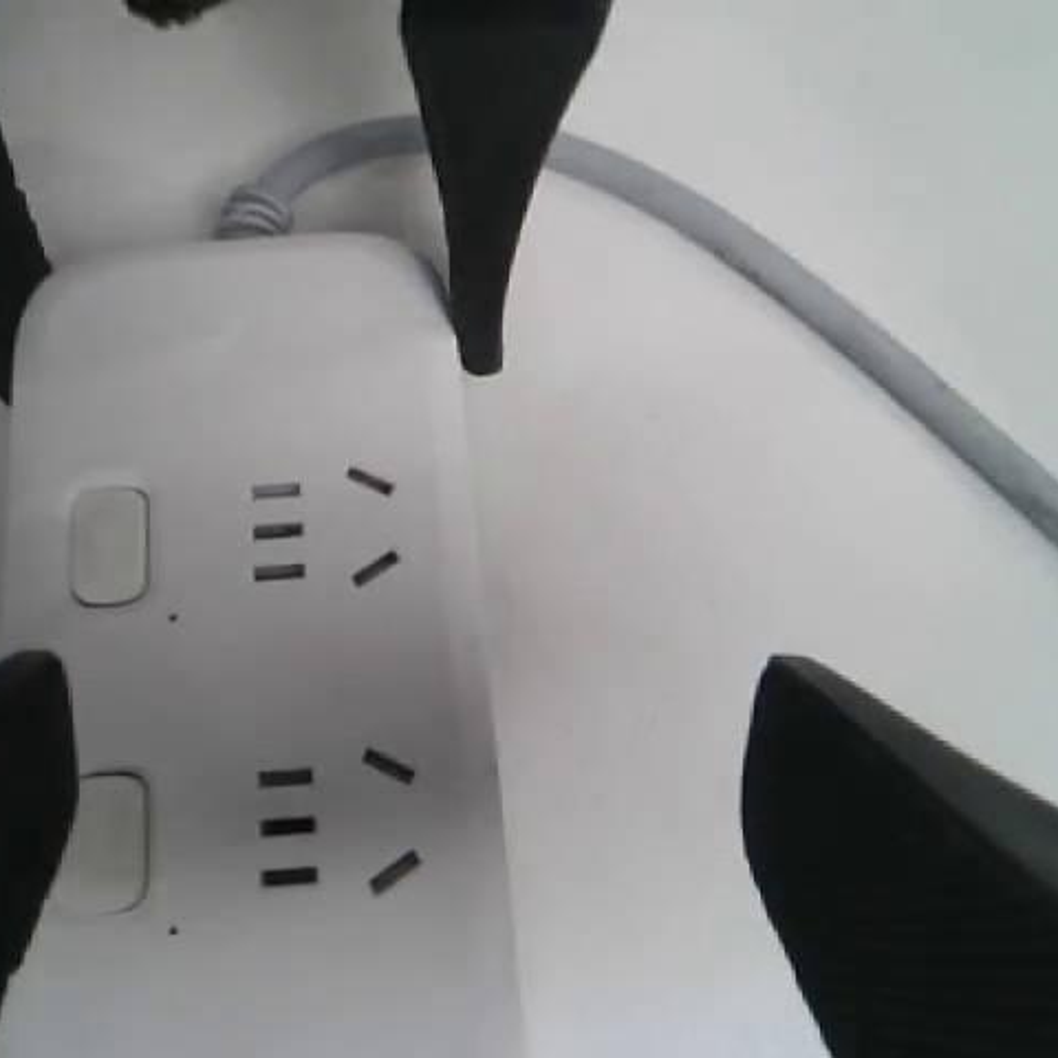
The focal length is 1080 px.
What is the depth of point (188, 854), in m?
0.147
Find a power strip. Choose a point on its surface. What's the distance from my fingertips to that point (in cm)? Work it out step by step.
Where the fingertips would meet: pixel (408, 786), depth ≈ 12.0 cm
Power strip: pixel (265, 664), depth ≈ 15.3 cm
Forward = object depth - fingertip depth = 15.3 - 12.0 = 3.3 cm
Right of the fingertips ≈ -2.0 cm
Down from the fingertips ≈ -0.8 cm
Straight-line distance = sqrt(forward^2 + right^2 + down^2) = sqrt(3.3^2 + (-2.0)^2 + (-0.8)^2) = 3.9 cm
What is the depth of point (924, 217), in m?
0.198
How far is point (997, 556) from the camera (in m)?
0.181
